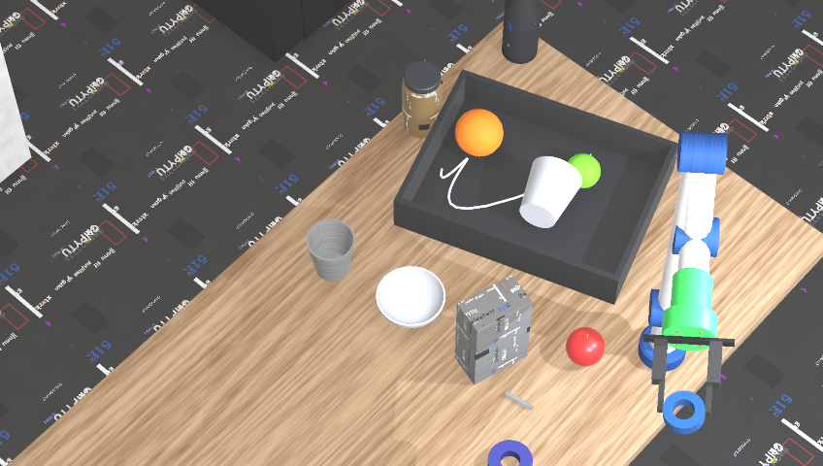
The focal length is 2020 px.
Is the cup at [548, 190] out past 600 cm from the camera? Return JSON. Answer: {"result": false}
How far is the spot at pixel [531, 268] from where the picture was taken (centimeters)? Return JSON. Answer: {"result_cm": 338}
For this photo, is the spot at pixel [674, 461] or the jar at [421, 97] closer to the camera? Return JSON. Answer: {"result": "jar at [421, 97]"}
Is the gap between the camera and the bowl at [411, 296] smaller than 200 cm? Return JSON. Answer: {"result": false}
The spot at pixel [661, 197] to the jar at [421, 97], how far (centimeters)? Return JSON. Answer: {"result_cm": 45}
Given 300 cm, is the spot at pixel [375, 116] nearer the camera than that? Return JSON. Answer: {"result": false}
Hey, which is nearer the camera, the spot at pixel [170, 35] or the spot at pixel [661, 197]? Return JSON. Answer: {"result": "spot at pixel [661, 197]"}
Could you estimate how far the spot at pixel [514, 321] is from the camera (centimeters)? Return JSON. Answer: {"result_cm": 318}
